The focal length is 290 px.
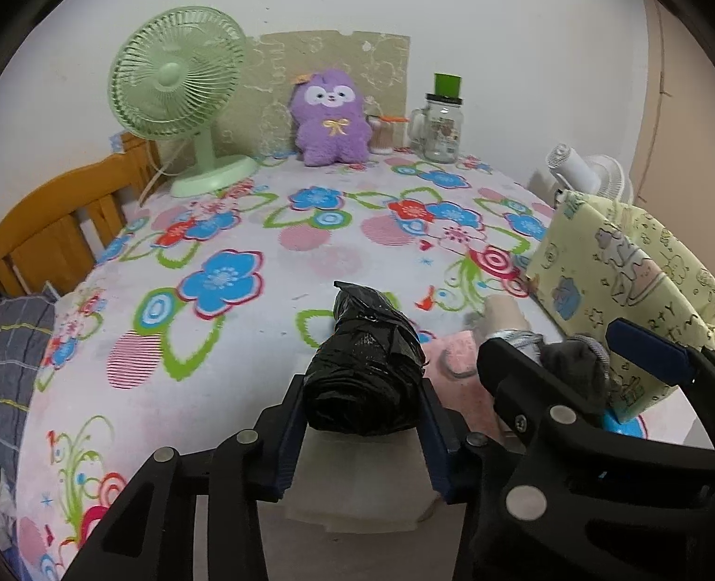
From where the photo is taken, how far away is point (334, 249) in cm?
27.1

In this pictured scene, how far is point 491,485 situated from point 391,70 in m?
0.692

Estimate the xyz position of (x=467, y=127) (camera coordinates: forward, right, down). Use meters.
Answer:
(0.612, 0.278, -0.420)

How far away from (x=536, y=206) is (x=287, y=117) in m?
0.513

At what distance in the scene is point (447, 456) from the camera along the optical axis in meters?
0.064

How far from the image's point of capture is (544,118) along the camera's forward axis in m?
0.607

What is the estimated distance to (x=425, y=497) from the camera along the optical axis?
9.6 centimetres

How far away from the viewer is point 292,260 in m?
0.257

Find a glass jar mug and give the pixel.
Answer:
(440, 127)

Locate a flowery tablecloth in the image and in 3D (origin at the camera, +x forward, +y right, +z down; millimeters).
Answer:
[225, 281], at (236, -116, -9)

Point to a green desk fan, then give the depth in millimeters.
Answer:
[178, 93], 265 millimeters

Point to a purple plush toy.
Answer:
(330,117)

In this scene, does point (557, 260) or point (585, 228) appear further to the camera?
point (557, 260)

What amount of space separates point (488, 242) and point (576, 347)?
0.583 feet

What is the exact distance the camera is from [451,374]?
0.148m

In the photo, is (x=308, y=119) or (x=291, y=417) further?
(x=308, y=119)

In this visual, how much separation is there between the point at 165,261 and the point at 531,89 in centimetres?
91.5

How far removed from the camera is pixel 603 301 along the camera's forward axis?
143mm

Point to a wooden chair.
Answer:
(52, 224)

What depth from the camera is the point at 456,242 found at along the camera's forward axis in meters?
0.286

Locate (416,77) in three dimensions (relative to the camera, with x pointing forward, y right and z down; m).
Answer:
(0.512, 0.131, -0.486)
